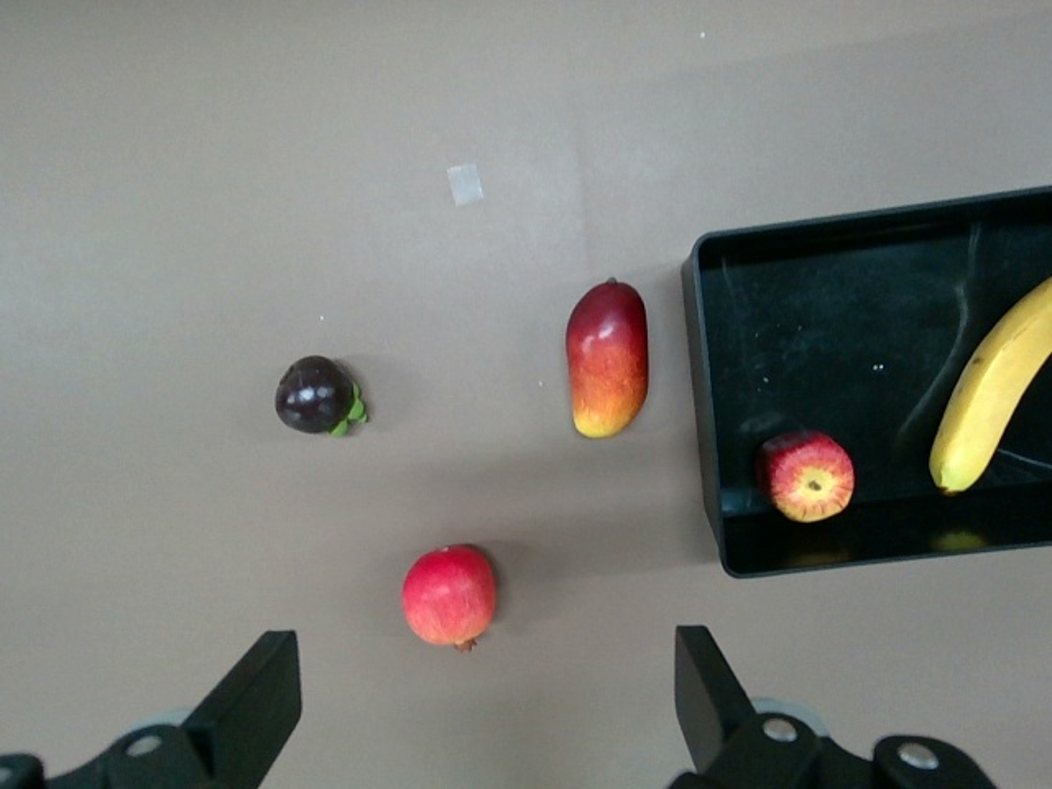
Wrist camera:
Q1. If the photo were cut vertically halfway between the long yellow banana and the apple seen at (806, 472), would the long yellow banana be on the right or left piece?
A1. right

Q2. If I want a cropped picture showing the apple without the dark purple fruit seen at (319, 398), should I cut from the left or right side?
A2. left

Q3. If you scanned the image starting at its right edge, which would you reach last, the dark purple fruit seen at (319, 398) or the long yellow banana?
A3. the dark purple fruit

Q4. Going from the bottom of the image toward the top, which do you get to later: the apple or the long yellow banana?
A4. the long yellow banana

